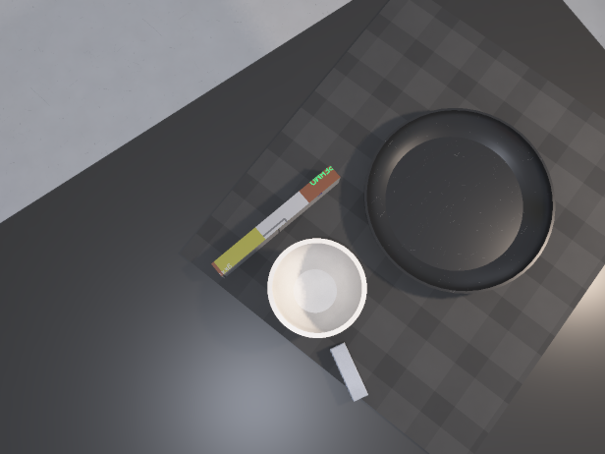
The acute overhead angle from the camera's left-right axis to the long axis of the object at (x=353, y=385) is 66°.
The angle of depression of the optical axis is 79°.
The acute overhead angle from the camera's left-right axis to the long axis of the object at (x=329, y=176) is 41°.
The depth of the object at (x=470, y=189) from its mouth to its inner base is 1.8 cm.
